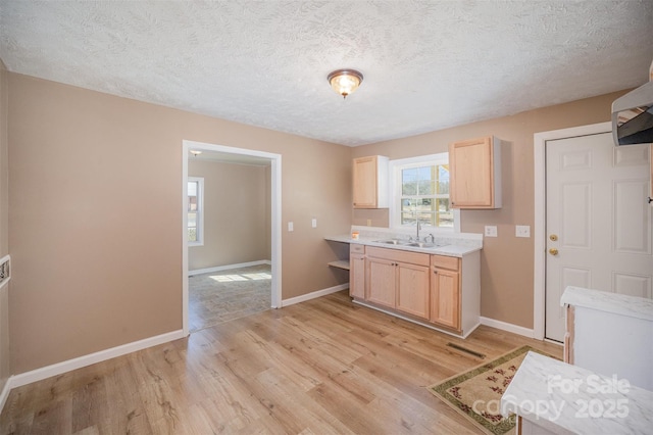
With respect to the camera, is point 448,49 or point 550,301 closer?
point 448,49

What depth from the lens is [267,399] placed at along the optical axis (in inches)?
84.5

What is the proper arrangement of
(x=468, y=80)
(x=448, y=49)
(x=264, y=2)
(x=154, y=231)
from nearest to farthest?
(x=264, y=2)
(x=448, y=49)
(x=468, y=80)
(x=154, y=231)

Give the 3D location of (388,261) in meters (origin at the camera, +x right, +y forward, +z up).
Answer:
(0.79, 3.75, -0.57)

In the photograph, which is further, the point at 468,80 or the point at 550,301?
the point at 550,301

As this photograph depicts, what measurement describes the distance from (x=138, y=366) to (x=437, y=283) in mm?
3044

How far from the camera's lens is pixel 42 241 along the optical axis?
2.39m

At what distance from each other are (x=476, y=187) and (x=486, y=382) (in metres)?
1.91

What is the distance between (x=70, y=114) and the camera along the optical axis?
8.25 ft

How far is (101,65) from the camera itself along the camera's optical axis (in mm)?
2180

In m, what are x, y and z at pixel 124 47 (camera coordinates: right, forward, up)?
(-1.34, 1.94, 1.13)

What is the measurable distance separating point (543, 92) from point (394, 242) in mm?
2342

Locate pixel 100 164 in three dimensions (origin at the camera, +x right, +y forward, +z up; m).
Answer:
(-2.06, 2.66, 0.48)

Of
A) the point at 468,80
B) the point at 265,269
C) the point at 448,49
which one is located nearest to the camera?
the point at 448,49

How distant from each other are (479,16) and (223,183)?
594 centimetres

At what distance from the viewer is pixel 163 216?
3.02 metres

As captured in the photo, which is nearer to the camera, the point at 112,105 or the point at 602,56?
the point at 602,56

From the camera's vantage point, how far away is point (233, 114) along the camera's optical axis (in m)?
3.29

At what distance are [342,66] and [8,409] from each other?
340 centimetres

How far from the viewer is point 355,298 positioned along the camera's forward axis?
4281 mm

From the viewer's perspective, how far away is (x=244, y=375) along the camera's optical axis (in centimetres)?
246

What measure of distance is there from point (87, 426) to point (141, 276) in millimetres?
1288

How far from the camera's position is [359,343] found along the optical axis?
3014 mm
